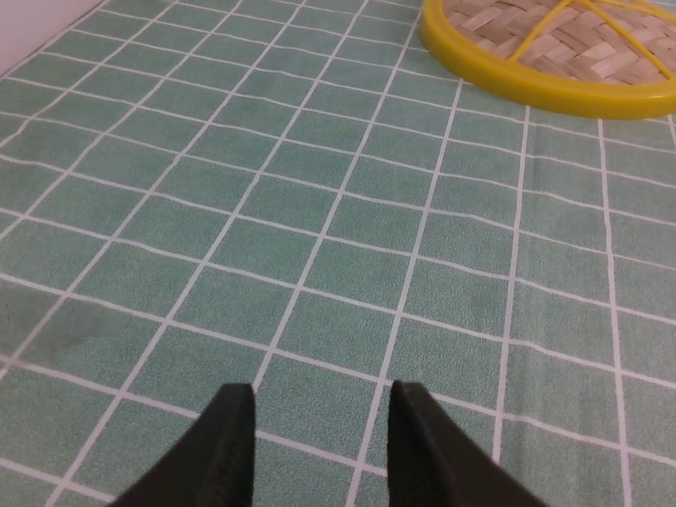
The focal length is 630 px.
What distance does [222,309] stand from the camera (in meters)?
0.292

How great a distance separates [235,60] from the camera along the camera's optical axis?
0.471 meters

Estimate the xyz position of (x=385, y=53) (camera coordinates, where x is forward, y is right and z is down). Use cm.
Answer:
(49.8, 3.6, -15.5)

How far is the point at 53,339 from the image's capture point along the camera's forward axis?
270 mm

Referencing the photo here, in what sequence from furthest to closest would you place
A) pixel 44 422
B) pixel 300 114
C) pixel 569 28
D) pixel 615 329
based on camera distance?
pixel 569 28
pixel 300 114
pixel 615 329
pixel 44 422

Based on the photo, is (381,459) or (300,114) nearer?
(381,459)

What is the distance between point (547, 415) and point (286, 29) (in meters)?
0.373

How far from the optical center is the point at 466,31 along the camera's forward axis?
49.0 centimetres

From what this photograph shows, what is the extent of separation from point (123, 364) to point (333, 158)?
18.5 centimetres

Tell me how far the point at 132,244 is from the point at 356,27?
30.2cm

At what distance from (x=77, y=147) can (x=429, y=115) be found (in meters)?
0.228

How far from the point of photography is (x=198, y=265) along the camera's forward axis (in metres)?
0.311

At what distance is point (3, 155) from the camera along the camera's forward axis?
362 mm

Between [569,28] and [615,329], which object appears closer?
[615,329]

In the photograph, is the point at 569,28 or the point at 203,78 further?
the point at 569,28

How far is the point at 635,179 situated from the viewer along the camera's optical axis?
15.75 inches

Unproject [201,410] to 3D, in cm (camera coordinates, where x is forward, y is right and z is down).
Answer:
(25.2, -5.5, 6.3)

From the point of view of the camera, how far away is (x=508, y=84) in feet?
1.509

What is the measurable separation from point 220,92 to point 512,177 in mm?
202

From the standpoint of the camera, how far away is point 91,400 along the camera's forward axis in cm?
25.0

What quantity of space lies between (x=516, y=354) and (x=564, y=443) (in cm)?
4.5

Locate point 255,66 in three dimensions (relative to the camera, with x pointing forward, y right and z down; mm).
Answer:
(466, -61, -137)

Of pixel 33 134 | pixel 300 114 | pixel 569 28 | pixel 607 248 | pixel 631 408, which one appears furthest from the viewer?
pixel 569 28
